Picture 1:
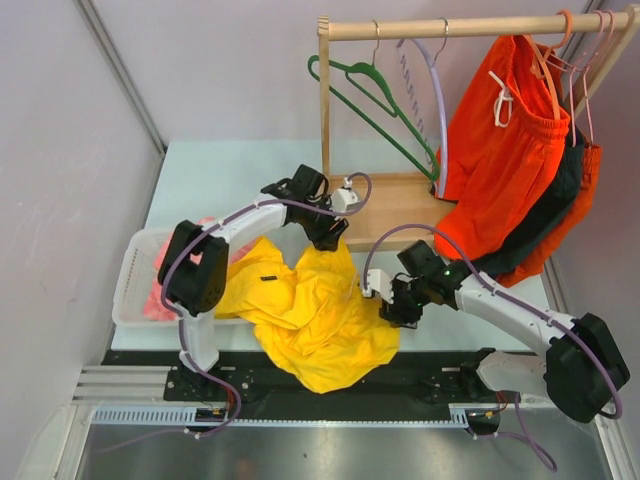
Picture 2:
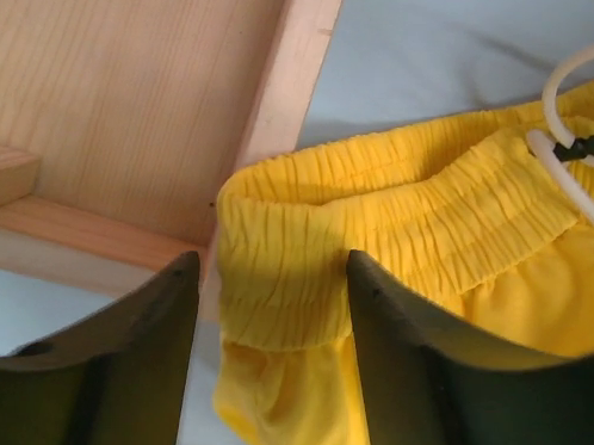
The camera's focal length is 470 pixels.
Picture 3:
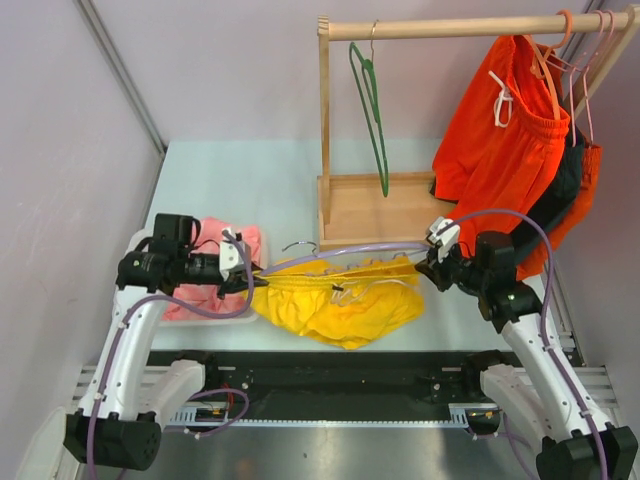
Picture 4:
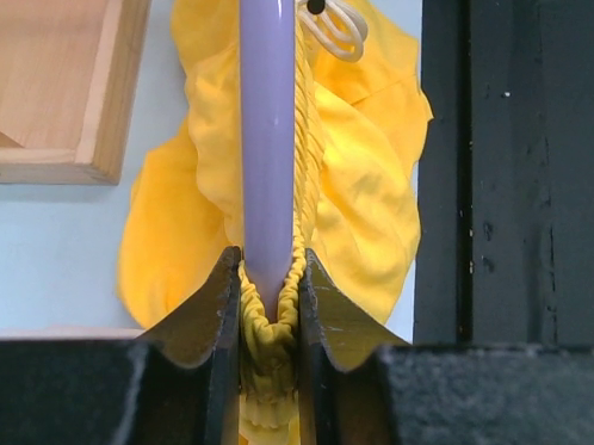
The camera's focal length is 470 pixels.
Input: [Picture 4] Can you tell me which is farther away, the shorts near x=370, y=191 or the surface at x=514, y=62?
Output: surface at x=514, y=62
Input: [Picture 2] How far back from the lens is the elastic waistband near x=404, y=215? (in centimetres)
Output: 17.3
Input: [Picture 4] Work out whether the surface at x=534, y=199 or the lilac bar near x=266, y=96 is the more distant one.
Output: surface at x=534, y=199
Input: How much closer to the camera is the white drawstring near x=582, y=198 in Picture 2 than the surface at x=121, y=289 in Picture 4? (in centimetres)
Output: 17.6
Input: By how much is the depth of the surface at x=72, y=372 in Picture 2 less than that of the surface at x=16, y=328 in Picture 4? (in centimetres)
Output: 33.7
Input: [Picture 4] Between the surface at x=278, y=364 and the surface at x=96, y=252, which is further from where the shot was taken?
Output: surface at x=96, y=252
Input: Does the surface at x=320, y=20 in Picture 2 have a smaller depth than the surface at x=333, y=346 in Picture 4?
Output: nope
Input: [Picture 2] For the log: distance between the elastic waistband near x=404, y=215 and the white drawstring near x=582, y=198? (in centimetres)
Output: 6.5
